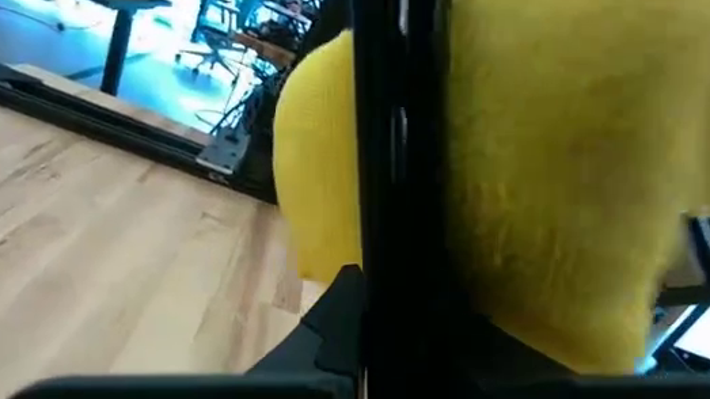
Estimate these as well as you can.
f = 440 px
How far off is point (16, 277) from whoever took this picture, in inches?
13.1 in

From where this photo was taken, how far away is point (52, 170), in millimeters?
482 mm

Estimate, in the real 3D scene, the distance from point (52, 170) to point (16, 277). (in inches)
7.6 in

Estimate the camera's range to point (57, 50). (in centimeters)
320.0 cm

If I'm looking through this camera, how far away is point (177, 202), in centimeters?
53.2 cm

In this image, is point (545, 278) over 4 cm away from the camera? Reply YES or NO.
YES

